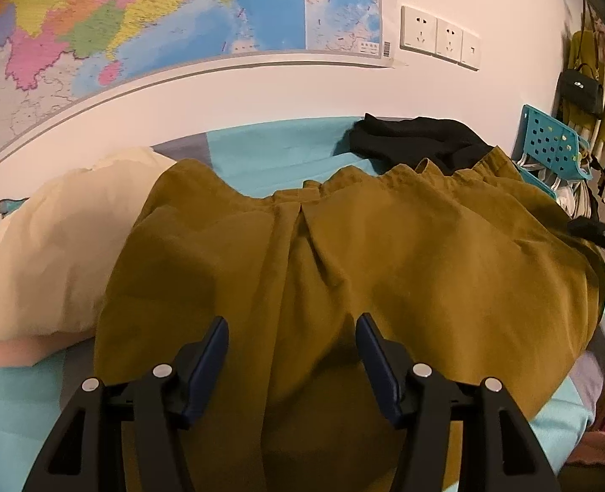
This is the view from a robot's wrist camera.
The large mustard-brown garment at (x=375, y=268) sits 157 mm from the camera.
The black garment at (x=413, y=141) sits 343 mm from the camera.
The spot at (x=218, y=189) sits 208 mm from the camera.
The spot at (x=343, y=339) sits 120 mm from the camera.
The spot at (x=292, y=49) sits 284 mm from the camera.
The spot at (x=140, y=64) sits 221 mm from the camera.
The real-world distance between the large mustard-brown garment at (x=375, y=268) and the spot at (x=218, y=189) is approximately 142 mm.
